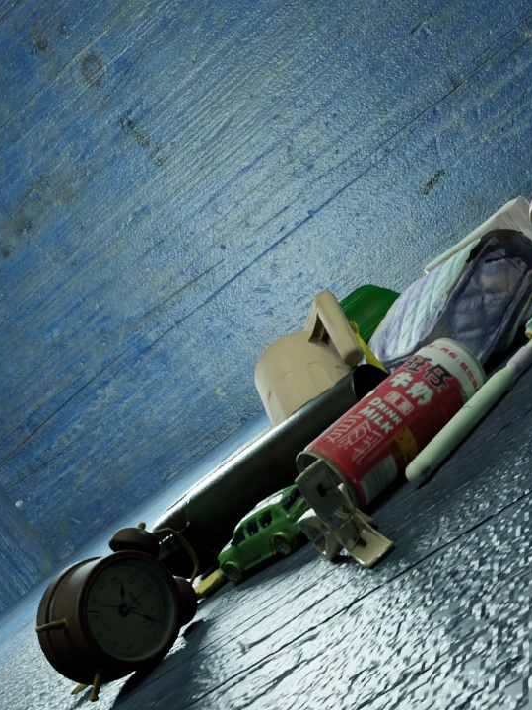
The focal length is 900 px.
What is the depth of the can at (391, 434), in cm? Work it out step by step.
Edges: (337, 476), (470, 350)
True span parallel to the image plane ≈ 11.9 cm
Span in the image = √((470 − 337)² + (476 − 350)²) = 183 px
Distance from the camera = focal length × true span / span in the image = 900 × 11.9 / 183 = 58.5 cm
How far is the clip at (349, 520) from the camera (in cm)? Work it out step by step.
Edges: (299, 465), (377, 562)
True span parallel to the image plane ≈ 6.7 cm
Span in the image = √((377 − 299)² + (562 − 465)²) = 124 px
Distance from the camera = focal length × true span / span in the image = 900 × 6.7 / 124 = 48.6 cm
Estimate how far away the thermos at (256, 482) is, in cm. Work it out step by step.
Edges: (166, 565), (369, 364)
True span parallel to the image plane ≈ 21.8 cm
Span in the image = √((369 − 166)² + (565 − 364)²) = 286 px
Distance from the camera = focal length × true span / span in the image = 900 × 21.8 / 286 = 68.6 cm
